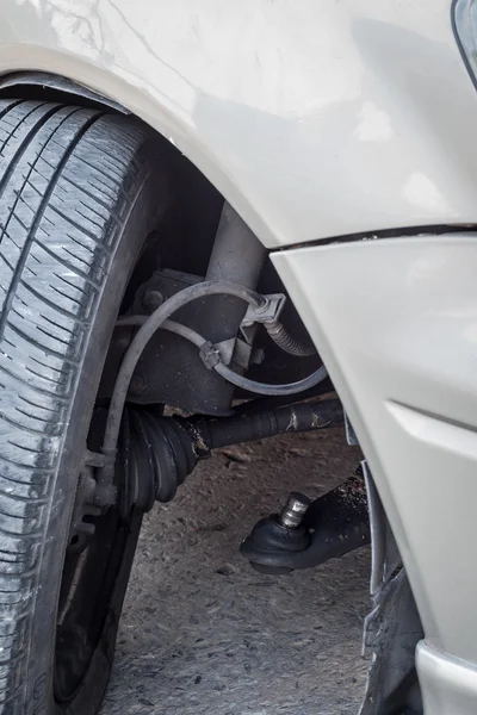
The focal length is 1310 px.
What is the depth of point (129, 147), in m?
1.298
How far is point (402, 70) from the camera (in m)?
1.083
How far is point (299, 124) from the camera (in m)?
1.113
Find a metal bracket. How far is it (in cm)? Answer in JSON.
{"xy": [261, 314], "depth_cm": 136.8}
